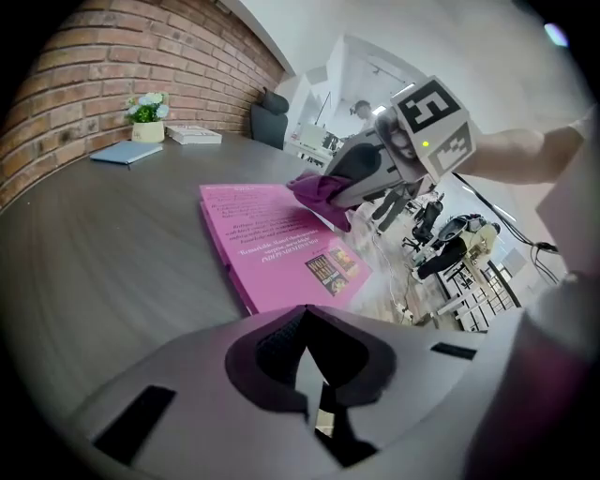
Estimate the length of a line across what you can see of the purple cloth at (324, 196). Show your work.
True size: about 5.8 cm
Edge pixels: (315, 211), (338, 177)
Apparent size = sqrt((338 - 315)^2 + (211 - 177)^2) = 41 px
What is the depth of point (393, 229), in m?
3.023
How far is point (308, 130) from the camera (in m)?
1.415
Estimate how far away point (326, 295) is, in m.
0.131
